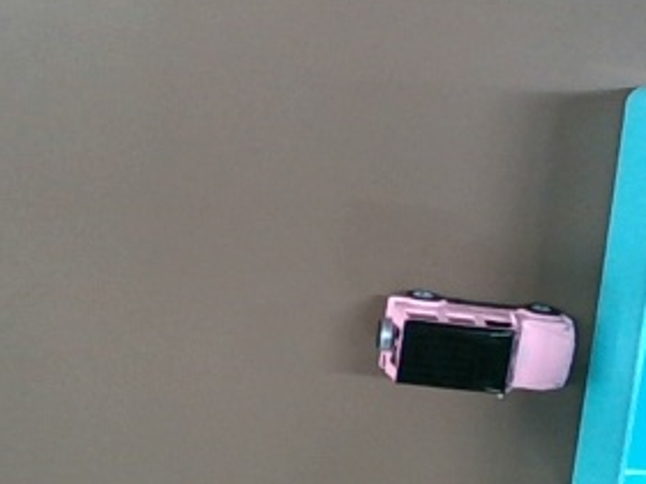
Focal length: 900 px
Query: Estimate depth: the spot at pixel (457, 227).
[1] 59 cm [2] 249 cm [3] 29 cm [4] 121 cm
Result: 1
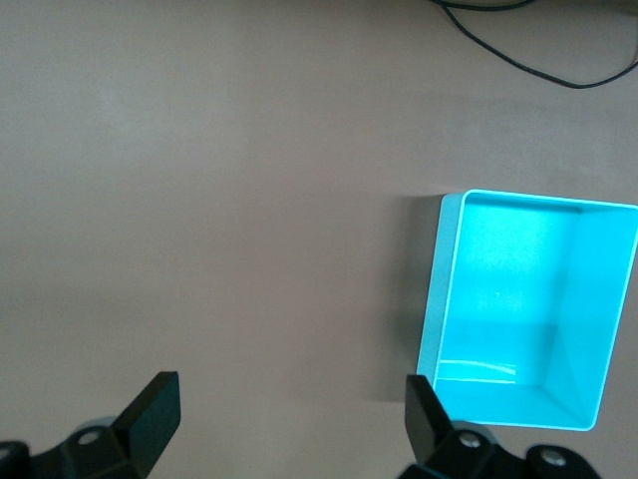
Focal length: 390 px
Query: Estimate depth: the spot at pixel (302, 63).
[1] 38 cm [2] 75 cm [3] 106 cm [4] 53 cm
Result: 4
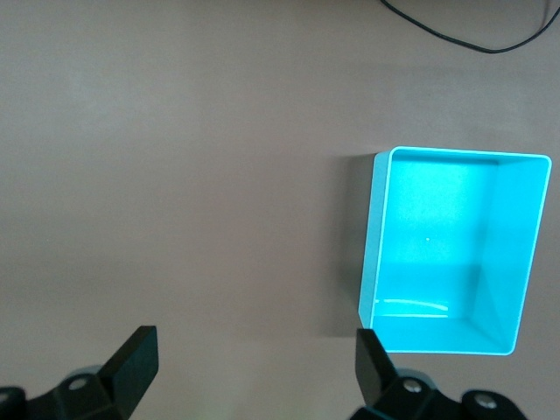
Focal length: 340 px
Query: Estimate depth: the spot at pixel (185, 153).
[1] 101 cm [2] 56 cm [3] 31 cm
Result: 2
